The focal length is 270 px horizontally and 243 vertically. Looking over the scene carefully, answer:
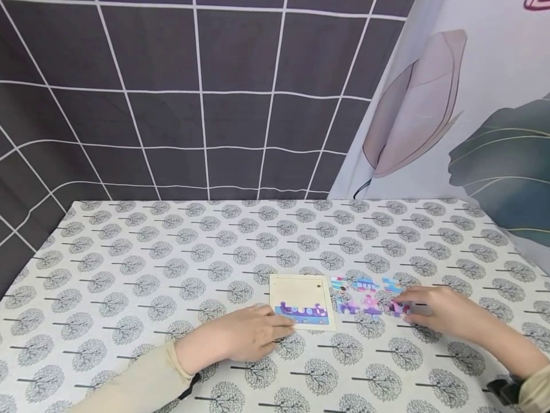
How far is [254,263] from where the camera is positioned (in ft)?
1.796

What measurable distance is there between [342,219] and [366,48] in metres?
0.375

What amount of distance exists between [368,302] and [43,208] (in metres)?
0.683

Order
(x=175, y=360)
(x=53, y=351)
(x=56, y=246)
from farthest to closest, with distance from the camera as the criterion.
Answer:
(x=56, y=246), (x=53, y=351), (x=175, y=360)

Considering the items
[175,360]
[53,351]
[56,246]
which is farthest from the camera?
[56,246]

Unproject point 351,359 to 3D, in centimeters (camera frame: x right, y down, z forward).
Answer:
(11.6, 26.2, 43.2)

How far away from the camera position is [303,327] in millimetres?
459

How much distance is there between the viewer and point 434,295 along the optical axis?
0.429 m

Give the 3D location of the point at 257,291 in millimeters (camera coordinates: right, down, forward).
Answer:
(-34, 176, 500)

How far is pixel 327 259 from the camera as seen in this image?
567 mm

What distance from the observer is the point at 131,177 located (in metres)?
0.578

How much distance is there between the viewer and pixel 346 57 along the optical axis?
17.61 inches

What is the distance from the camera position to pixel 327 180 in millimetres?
657

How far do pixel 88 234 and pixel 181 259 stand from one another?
22.7 cm

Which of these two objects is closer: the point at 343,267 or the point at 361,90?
the point at 361,90

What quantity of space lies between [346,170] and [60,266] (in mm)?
641

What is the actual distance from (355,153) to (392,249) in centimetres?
23.8

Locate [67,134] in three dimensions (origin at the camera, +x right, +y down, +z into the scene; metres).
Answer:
(-0.397, -0.153, 0.472)

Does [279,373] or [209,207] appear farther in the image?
[209,207]

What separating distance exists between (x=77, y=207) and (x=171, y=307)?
0.378 m

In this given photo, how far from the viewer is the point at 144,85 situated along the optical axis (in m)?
0.420

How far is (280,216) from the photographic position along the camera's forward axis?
2.129 feet
